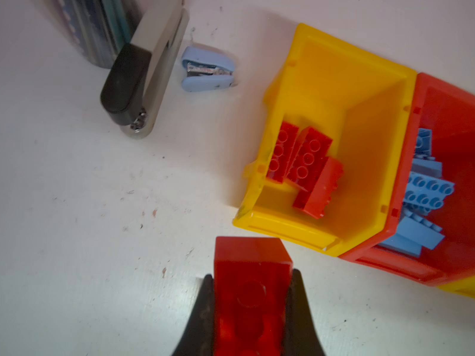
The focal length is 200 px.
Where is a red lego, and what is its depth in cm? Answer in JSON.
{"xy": [252, 261], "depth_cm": 7.8}
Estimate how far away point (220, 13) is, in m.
0.245
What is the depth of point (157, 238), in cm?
23.0
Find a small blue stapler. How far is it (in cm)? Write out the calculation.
Pixel: (209, 67)
Opposite edges: (185, 69), (234, 69)
Span in pixels = 234 - 185 = 49 px
Physical span ~ 5.4 cm
Distance from the camera = focal length * physical span / span in pixels = 200 * 5.4 / 49 = 22.0 cm
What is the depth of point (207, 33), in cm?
24.2
